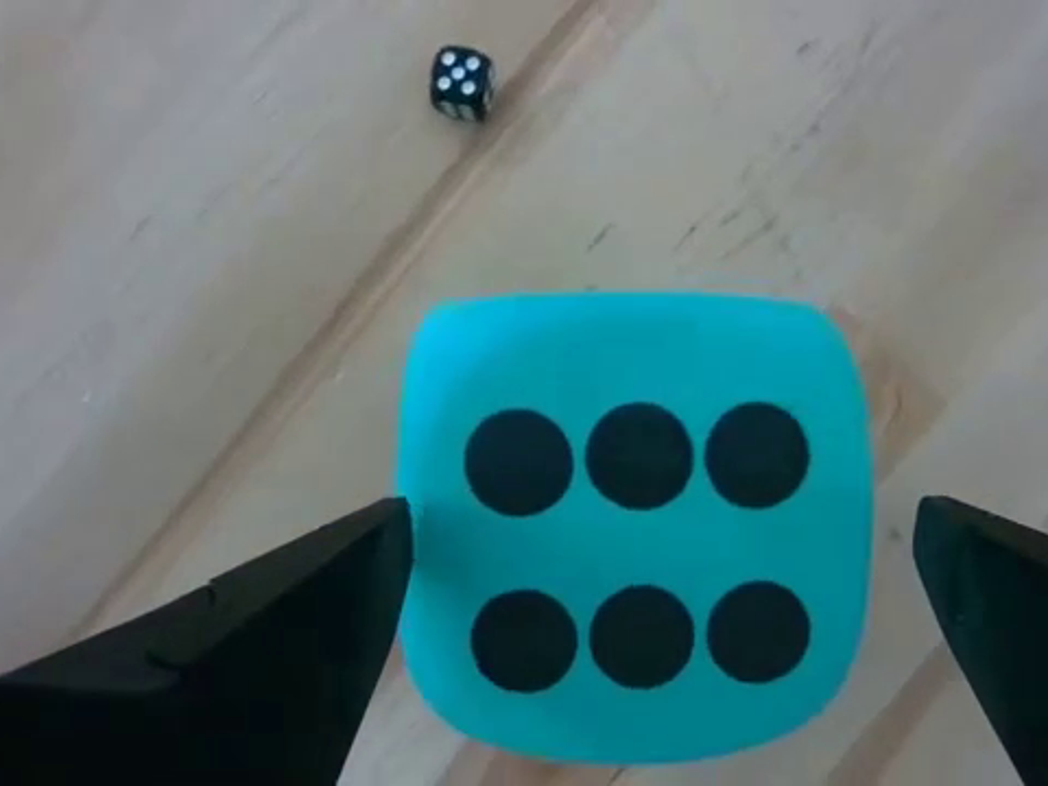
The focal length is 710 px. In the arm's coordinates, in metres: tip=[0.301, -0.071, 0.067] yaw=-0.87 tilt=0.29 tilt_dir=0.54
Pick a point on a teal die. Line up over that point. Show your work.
Teal die: pixel (634, 426)
Where the gripper would land: (669, 521)
Offset right in the picture: about -0.006 m
Offset up in the picture: about 0.015 m
Picture right, in the arm's axes = (cos(yaw), sin(yaw)) = (cos(-0.87), sin(-0.87)) = (0.645, -0.764)
Picture up, in the arm's axes = (-sin(yaw), cos(yaw)) = (0.764, 0.645)
Move = offset right * picture right + offset up * picture up = -0.006 * (0.645, -0.764) + 0.015 * (0.764, 0.645) = (0.008, 0.014) m
Target = tip + move = (0.301, -0.071) + (0.008, 0.014) = (0.309, -0.057) m
Distance to move = sqrt(0.008^2 + 0.014^2) = 0.016 m
Lined up to begin with (within 0.02 m)? 0.016 < 0.02, so yes
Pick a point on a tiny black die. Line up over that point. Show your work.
Tiny black die: pixel (463, 73)
Where the gripper would land: (669, 521)
Offset right in the picture: about -0.041 m
Offset up in the picture: about 0.094 m
Picture right, in the arm's axes = (cos(yaw), sin(yaw)) = (cos(-0.87), sin(-0.87)) = (0.645, -0.764)
Picture up, in the arm's axes = (-sin(yaw), cos(yaw)) = (0.764, 0.645)
Move = offset right * picture right + offset up * picture up = -0.041 * (0.645, -0.764) + 0.094 * (0.764, 0.645) = (0.045, 0.092) m
Target = tip + move = (0.301, -0.071) + (0.045, 0.092) = (0.346, 0.021) m
Distance to move = sqrt(0.045^2 + 0.092^2) = 0.102 m
Lined up to begin with (within 0.02 m)? 0.102 >= 0.02, so no
